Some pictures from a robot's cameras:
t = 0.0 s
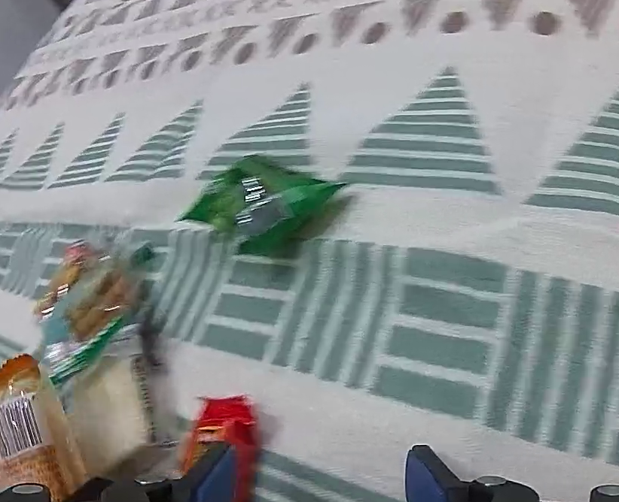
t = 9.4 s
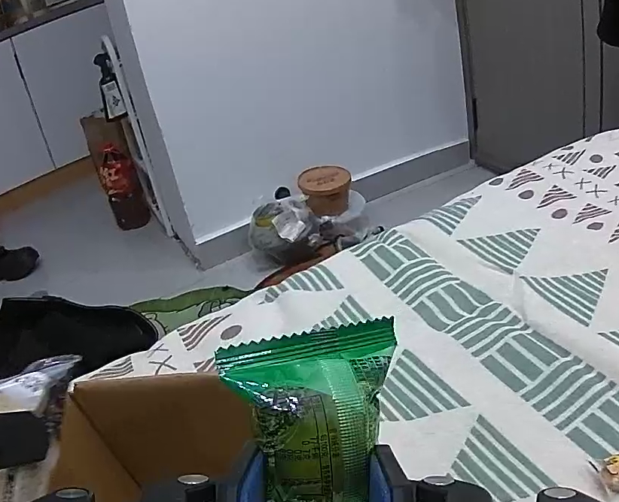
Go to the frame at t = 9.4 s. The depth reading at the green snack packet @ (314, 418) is 120 mm.
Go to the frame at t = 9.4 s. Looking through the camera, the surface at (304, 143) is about 1430 mm away.
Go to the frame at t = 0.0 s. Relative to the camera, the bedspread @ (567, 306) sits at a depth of 162 mm.
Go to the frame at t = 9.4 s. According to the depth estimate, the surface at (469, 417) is 313 mm from the camera.
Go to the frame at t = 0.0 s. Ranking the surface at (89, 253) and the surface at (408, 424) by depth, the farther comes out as the surface at (89, 253).
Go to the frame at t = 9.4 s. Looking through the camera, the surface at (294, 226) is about 1291 mm away.
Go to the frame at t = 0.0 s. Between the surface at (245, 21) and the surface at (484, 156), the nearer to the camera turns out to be the surface at (484, 156).
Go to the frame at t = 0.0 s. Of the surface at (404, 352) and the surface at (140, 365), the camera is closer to the surface at (404, 352).
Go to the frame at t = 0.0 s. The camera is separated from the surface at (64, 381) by 215 mm.
